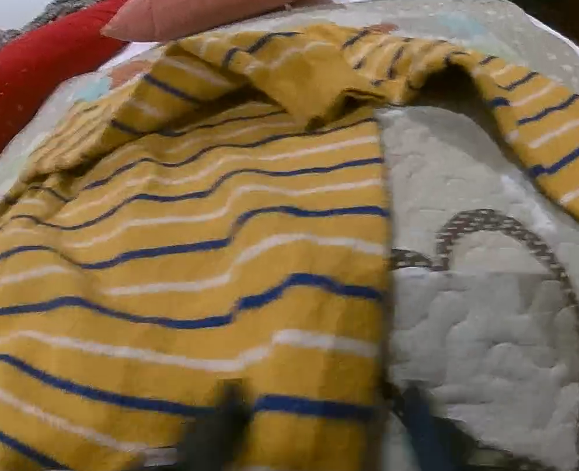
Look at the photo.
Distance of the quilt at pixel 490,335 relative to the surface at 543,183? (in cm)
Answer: 9.4 cm
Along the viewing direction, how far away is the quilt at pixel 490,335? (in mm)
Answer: 116 mm
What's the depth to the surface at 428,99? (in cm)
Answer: 23.4 cm
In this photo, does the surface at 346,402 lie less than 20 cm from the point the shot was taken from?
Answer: yes
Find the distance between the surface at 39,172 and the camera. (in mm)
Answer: 295 mm
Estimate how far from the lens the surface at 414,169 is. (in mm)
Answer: 185 mm
